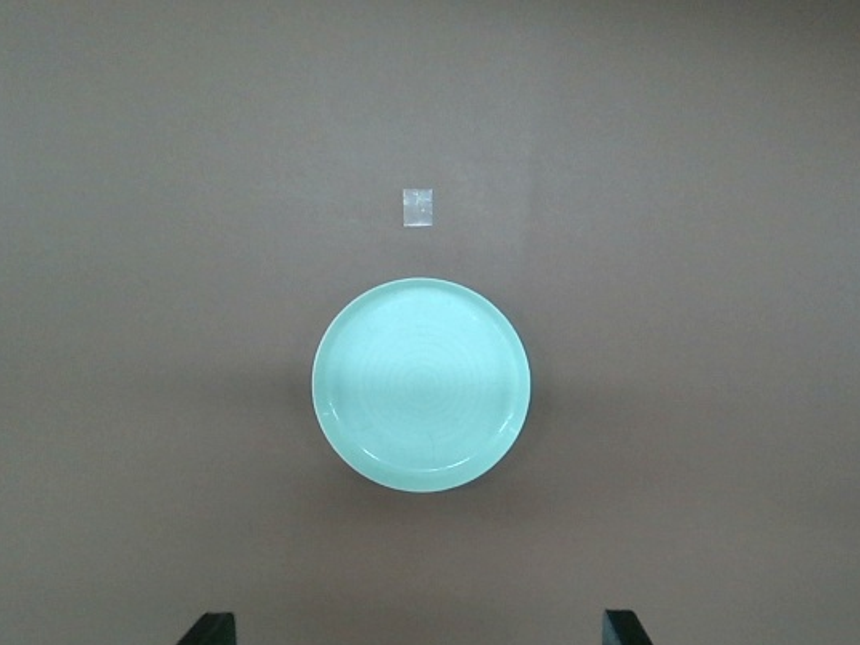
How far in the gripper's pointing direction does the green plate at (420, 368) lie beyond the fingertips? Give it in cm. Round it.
38
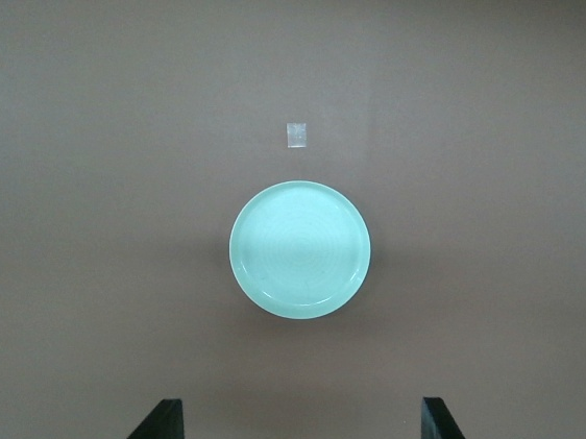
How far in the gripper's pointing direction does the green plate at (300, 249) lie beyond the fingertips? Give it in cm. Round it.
38
